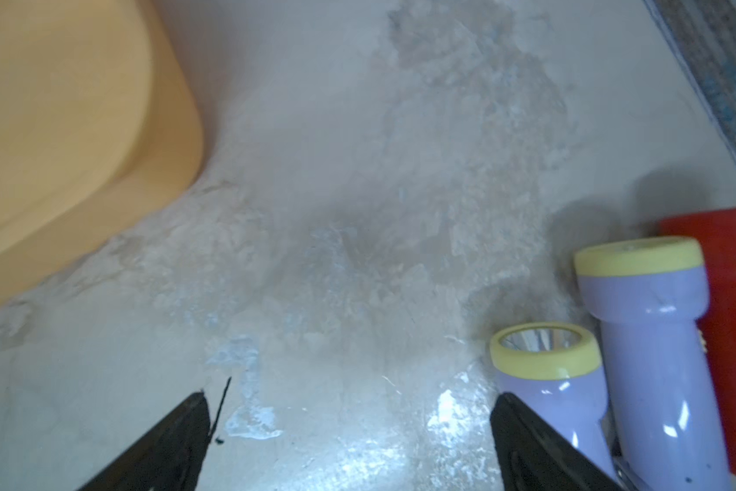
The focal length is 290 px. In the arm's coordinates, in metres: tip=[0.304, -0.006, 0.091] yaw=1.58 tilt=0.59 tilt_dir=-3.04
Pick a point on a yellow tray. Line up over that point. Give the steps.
Yellow tray: pixel (71, 135)
Going straight down, the gripper lands at: (362, 357)
Offset right in the picture ≈ -0.188 m
Offset up in the picture ≈ 0.128 m
Picture right, in the arm's axes = (cos(yaw), sin(yaw)) = (cos(1.58), sin(1.58)) = (-0.009, 1.000)
Picture up, in the arm's axes = (-sin(yaw), cos(yaw)) = (-1.000, -0.009)
Move = offset right · picture right + offset up · picture up = -0.188 · (-0.009, 1.000) + 0.128 · (-1.000, -0.009) = (-0.126, -0.189) m
Goal = tip + move = (0.304, -0.006) + (-0.126, -0.189) = (0.178, -0.195) m
Length of the move = √((-0.126)² + (-0.189)²) = 0.227 m
Lined up to begin with (within 0.02 m)? 0.227 ≥ 0.02, so no
